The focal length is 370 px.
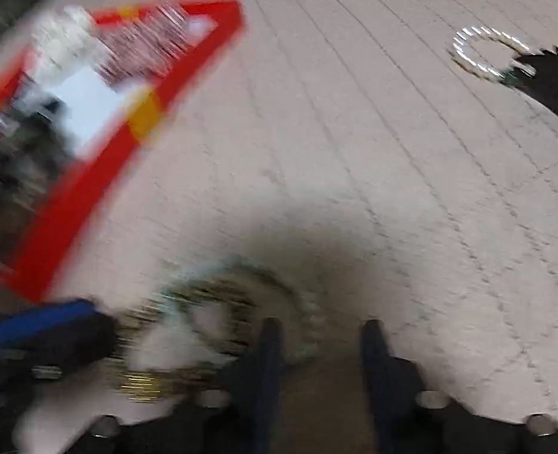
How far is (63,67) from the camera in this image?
11.05 inches

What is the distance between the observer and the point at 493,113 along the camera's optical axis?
0.186 metres

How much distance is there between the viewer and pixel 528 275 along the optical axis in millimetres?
133

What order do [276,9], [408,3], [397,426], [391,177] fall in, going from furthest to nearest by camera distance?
1. [276,9]
2. [408,3]
3. [391,177]
4. [397,426]

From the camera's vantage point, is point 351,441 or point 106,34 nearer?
point 351,441

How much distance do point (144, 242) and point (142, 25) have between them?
0.187m

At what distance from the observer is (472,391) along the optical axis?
0.114 m

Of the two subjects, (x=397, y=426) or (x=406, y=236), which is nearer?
(x=397, y=426)

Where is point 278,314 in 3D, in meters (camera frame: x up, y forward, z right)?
(-0.036, 0.145, -0.001)

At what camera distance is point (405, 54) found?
225 mm

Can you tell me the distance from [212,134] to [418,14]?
20.3cm

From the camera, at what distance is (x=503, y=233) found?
0.480ft

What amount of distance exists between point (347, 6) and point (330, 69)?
0.104m

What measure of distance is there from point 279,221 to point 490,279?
3.91 inches

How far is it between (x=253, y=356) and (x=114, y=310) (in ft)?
0.308

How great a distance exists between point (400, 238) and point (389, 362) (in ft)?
0.243

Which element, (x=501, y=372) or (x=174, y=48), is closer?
(x=501, y=372)

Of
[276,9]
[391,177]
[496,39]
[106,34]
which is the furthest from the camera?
[106,34]

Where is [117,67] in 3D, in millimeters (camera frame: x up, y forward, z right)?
(115, 230, -120)

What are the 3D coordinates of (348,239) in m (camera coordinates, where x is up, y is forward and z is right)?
(-0.006, 0.159, 0.031)

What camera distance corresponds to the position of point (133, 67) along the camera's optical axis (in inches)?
9.15

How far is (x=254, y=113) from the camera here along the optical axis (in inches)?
8.45

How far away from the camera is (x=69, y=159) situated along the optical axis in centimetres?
19.1
